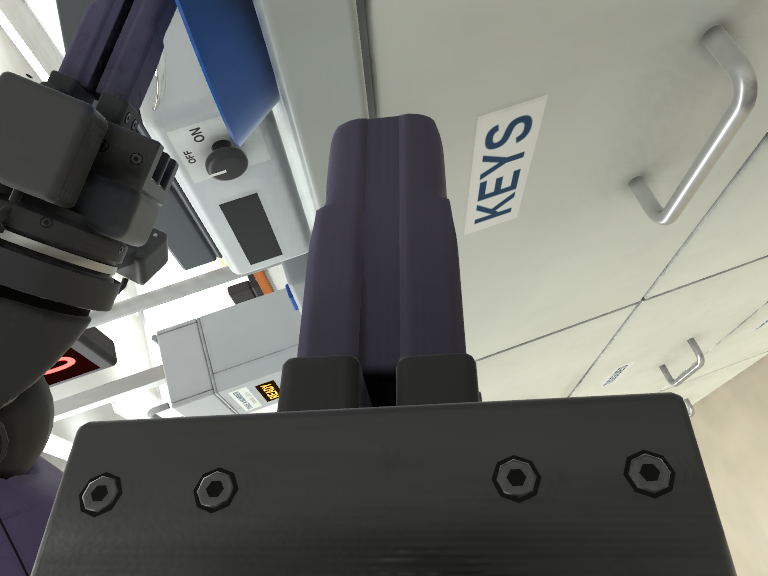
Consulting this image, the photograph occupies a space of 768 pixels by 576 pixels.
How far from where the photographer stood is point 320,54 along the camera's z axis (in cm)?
20.7

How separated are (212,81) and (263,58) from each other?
0.021 m

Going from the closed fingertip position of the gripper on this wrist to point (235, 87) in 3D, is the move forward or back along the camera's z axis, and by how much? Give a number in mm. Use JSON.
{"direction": "forward", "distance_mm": 79}

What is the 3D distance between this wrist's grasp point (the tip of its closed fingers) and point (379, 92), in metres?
0.119

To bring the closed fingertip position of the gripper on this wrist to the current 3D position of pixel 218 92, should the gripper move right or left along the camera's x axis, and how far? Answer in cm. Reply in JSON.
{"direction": "left", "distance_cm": 5.3}

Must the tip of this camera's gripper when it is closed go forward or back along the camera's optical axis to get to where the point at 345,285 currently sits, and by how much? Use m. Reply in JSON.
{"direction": "back", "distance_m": 0.032}

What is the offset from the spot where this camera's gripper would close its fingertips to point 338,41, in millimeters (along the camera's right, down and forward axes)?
(-15, -51, 78)

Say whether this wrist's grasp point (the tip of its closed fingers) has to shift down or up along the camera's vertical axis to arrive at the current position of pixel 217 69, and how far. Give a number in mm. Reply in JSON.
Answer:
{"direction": "up", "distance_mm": 39}

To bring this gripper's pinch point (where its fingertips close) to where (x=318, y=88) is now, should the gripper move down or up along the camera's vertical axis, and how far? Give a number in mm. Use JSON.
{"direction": "up", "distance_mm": 41}

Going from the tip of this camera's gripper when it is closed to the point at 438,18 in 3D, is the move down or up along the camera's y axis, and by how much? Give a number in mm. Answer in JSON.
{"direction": "up", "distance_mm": 63}

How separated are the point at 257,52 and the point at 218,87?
18 millimetres

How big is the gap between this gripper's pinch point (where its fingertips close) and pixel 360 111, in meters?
0.117

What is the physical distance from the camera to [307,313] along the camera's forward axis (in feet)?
0.310

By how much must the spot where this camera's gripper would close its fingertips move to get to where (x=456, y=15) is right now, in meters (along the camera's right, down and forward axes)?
(0.023, -0.065, 0.091)

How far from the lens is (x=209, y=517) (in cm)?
6.7

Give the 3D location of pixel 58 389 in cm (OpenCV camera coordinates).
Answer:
(-250.2, 78.0, 497.9)

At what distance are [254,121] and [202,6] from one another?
0.051 m

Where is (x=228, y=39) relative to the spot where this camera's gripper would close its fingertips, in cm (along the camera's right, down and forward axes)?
(-4.8, -4.8, 6.7)

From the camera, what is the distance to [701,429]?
177.1 cm

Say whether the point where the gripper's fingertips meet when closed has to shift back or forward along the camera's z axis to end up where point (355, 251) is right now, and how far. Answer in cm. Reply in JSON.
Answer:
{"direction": "back", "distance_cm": 2.8}
